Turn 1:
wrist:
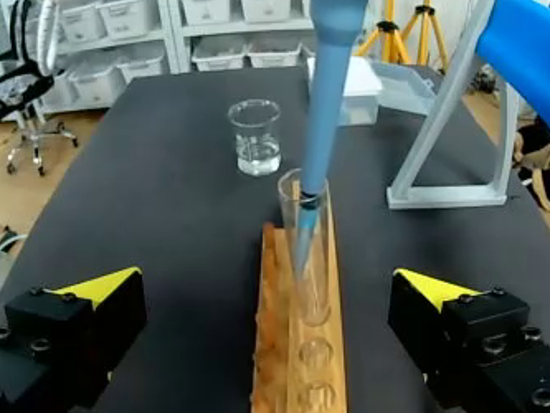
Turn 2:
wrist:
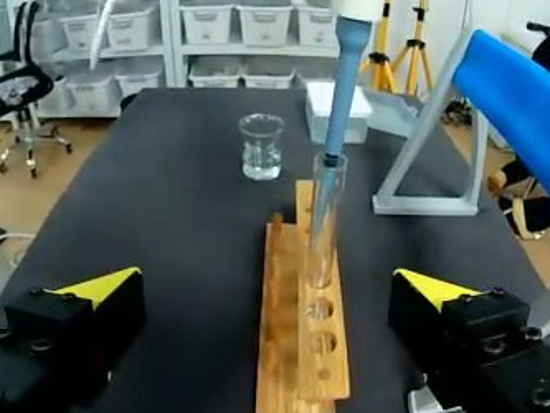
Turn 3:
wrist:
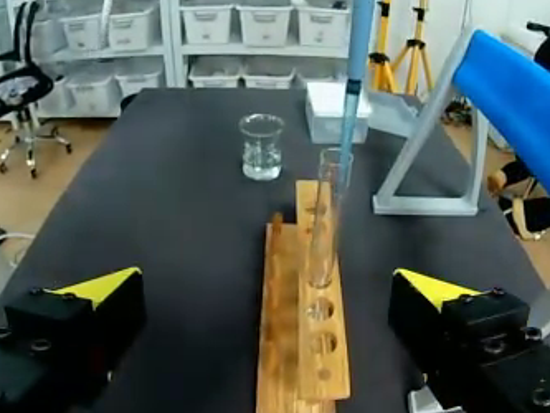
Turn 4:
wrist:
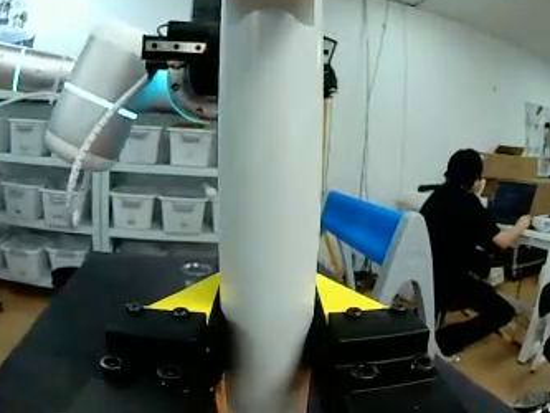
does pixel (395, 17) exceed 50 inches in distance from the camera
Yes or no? yes
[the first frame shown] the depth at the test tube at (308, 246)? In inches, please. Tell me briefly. Around 6.6 inches.
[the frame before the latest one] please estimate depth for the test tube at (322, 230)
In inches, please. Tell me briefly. Maybe 9.6 inches.
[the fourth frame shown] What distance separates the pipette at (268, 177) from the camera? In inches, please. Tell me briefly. Roughly 3.1 inches.
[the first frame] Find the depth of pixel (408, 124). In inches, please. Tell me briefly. Somewhere near 20.9 inches.
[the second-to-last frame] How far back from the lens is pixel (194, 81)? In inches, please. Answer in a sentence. It's about 77.2 inches away.
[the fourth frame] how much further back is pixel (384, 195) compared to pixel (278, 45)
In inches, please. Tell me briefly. About 116.3 inches further away.
